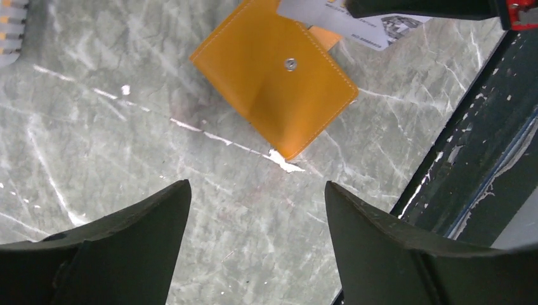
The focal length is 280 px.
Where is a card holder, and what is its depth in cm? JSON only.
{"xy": [266, 63], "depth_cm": 19.1}
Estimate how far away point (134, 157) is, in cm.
21.9
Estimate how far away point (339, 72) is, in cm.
20.1
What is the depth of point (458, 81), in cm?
23.0
